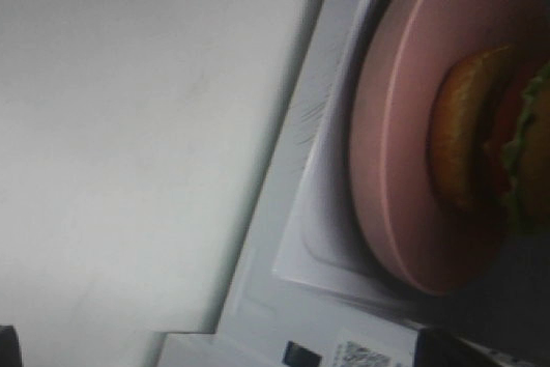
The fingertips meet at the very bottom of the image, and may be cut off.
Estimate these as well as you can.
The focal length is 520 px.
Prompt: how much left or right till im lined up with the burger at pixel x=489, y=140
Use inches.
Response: 6.7 right

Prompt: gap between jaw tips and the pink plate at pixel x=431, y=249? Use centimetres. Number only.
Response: 26.1

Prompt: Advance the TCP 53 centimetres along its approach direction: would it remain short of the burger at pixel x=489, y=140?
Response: No

